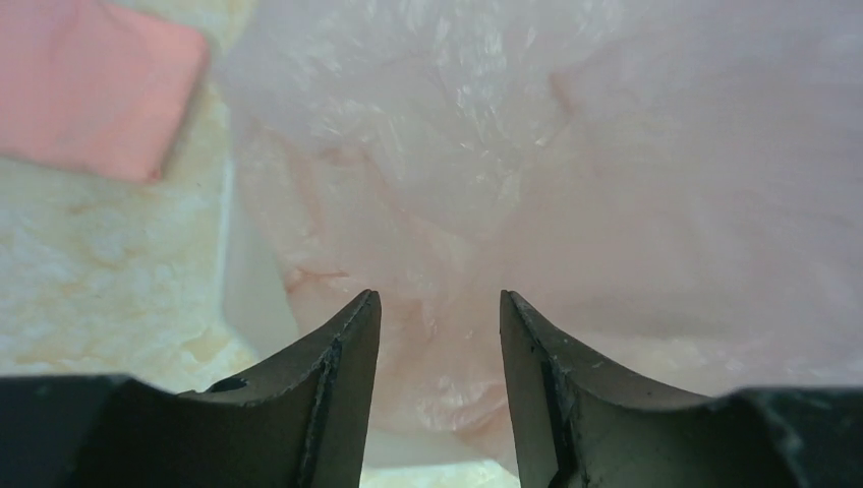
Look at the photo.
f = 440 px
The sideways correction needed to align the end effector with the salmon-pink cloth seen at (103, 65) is 31 cm to the left.
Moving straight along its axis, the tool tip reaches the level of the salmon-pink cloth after 30 cm.
